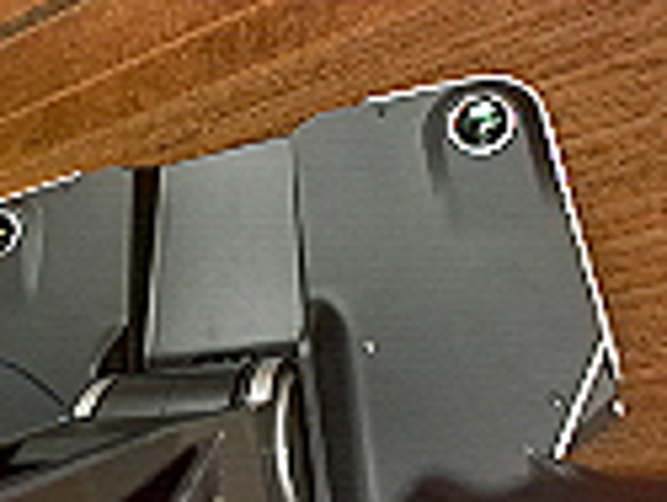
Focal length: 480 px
depth to pixel <328, 216>: 45.3 centimetres
pixel <152, 242> to pixel <317, 291> depth separation: 9.0 centimetres
distance camera to pixel <525, 296>: 40.2 centimetres
pixel <445, 200>-pixel <93, 152> closer to camera: pixel <445, 200>
